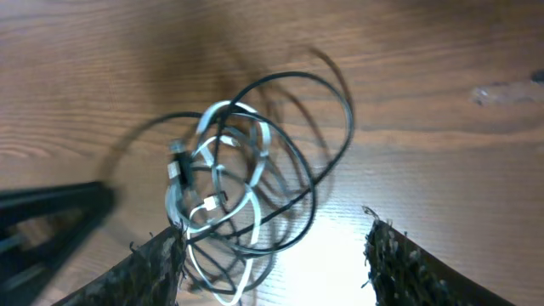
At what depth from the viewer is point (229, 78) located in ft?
0.972

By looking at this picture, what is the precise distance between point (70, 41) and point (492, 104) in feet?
1.638

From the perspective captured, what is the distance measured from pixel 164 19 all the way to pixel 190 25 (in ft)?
0.128

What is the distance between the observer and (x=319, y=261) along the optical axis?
10.99 inches

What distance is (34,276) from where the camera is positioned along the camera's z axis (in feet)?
0.479

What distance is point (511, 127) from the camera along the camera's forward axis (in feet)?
0.684

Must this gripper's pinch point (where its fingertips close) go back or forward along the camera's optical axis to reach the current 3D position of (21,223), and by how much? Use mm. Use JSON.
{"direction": "forward", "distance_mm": 57}

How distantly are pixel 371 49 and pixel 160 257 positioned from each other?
0.234 metres

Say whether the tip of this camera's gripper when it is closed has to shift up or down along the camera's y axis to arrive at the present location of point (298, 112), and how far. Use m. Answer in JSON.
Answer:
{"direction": "up", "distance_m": 0.073}

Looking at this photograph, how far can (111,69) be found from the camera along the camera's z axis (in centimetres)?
36.0

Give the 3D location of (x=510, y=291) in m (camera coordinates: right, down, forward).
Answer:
(0.194, 0.112, 0.220)

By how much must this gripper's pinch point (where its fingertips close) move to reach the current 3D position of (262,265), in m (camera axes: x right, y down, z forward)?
(-0.008, 0.092, 0.210)

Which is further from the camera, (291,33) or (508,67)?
(291,33)

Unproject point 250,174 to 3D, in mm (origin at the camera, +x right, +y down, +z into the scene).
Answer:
(-21, 25, 299)

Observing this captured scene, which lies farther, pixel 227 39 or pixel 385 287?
pixel 227 39

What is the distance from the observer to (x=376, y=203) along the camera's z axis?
0.252 meters

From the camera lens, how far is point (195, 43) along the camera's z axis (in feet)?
1.008

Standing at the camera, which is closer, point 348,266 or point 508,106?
point 508,106

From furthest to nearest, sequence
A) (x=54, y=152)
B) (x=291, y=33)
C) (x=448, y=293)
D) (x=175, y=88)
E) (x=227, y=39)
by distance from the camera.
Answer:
1. (x=54, y=152)
2. (x=175, y=88)
3. (x=227, y=39)
4. (x=291, y=33)
5. (x=448, y=293)

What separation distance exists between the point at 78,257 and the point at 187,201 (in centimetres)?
24.9

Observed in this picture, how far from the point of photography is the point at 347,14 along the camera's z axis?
245mm

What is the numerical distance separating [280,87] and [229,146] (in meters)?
0.085

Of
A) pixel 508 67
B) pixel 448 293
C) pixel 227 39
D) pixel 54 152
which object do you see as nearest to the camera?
pixel 448 293

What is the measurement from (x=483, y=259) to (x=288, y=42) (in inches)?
9.99

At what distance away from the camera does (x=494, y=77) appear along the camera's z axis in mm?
209

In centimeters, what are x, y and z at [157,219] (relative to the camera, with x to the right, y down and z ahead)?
(-14.5, 8.9, 35.8)

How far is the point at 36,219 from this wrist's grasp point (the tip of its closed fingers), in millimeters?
145
